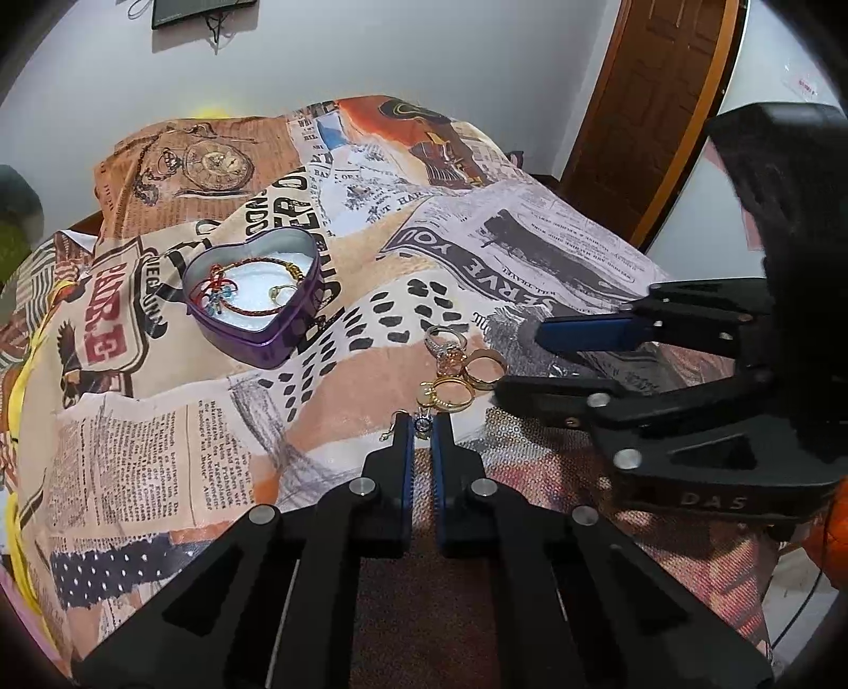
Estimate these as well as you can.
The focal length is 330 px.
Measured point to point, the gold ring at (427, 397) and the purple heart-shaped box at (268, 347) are 0.100 metres apart.
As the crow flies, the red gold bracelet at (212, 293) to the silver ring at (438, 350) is 0.151 metres.
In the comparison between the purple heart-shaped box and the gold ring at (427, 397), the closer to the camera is the gold ring.
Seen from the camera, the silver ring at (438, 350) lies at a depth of 0.154 metres.
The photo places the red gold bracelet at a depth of 0.178 metres.
